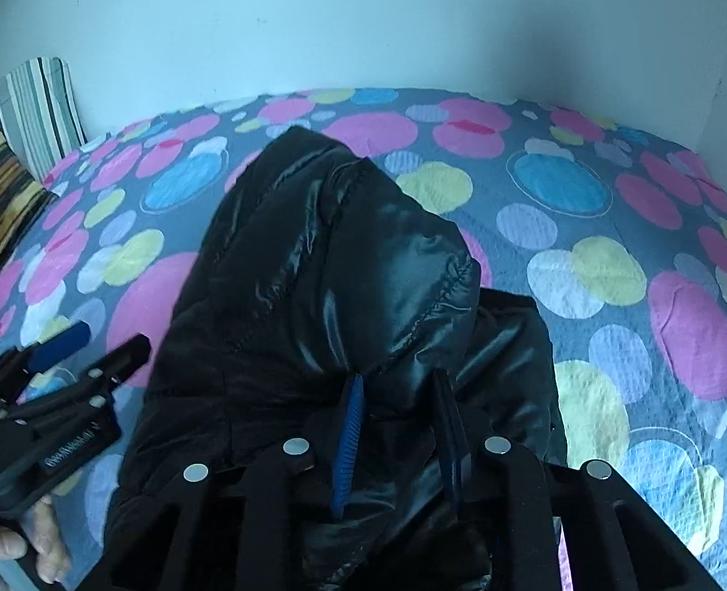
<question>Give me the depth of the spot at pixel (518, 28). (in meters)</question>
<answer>0.463m.</answer>
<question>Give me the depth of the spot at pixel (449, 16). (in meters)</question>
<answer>0.481m.</answer>
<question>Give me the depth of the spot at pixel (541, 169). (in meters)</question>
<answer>0.418m.</answer>
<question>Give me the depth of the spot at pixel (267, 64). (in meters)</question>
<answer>0.622m.</answer>
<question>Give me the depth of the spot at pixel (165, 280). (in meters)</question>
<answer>0.351m.</answer>
